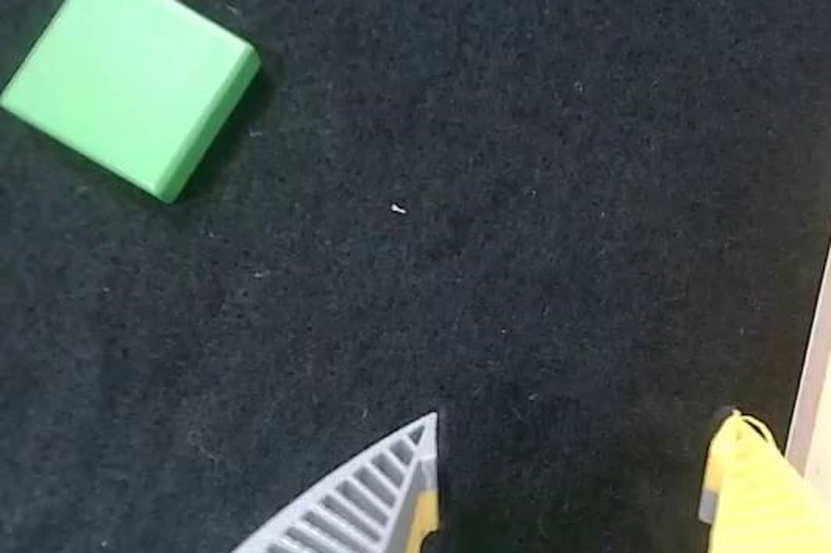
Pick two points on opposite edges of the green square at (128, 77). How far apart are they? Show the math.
Actual span ~ 3.8 cm
Endpoints: (46, 29), (220, 131)
Apparent span = sqrt((220 - 46)**2 + (131 - 29)**2) = 202 px
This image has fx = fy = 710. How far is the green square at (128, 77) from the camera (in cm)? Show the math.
Distance = focal length * actual span / apparent span = 710 * 3.8 / 202 = 13.4 cm
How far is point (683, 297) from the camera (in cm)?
15.4
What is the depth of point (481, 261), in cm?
15.1
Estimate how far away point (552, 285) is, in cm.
15.2
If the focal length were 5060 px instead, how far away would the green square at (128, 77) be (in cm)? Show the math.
Distance = focal length * actual span / apparent span = 5060 * 3.8 / 202 = 95.2 cm
